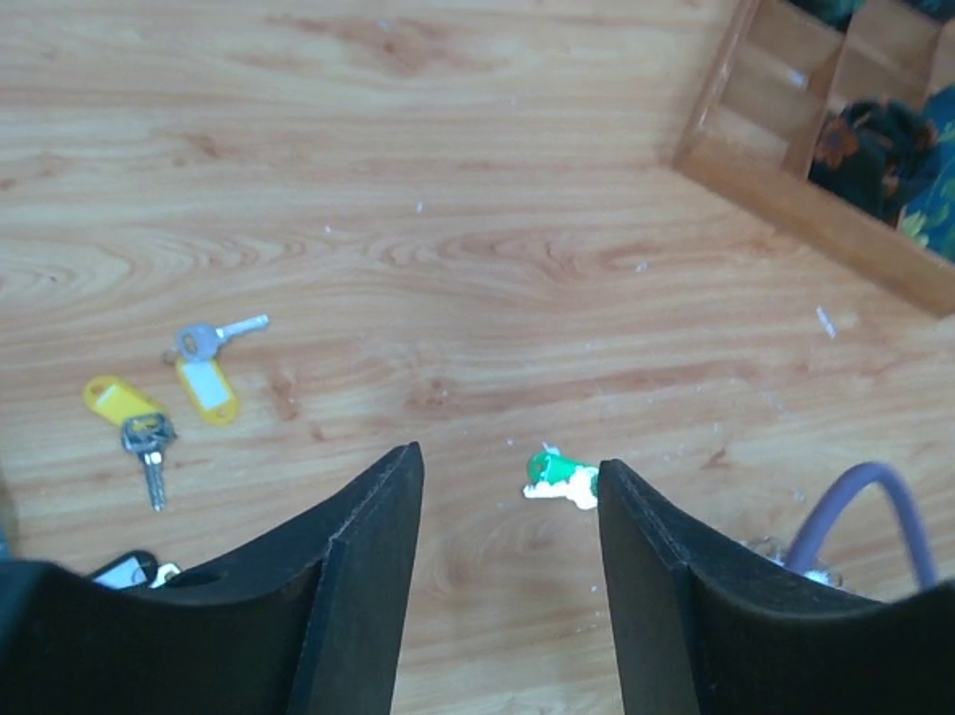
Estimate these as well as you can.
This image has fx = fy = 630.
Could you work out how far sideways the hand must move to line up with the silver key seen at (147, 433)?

The sideways correction needed to align the end effector with the silver key seen at (147, 433) is 0.202 m left.

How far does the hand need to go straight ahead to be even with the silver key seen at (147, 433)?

Along the tool axis, the silver key seen at (147, 433) sits beyond the tool tip by 0.118 m.

